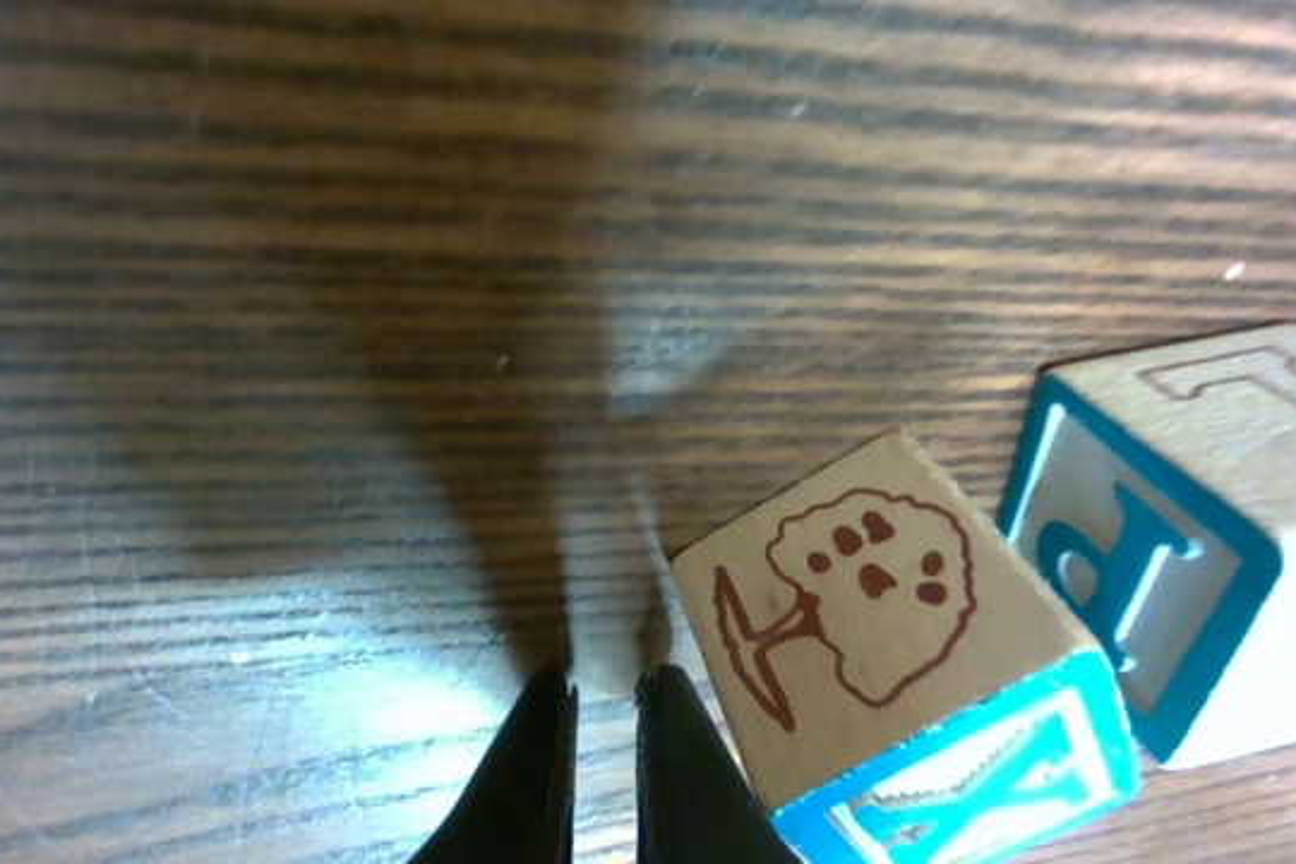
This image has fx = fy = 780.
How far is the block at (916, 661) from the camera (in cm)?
6.7
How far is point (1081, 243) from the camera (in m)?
0.074
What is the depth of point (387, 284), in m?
0.064
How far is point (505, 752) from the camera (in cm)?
7.2
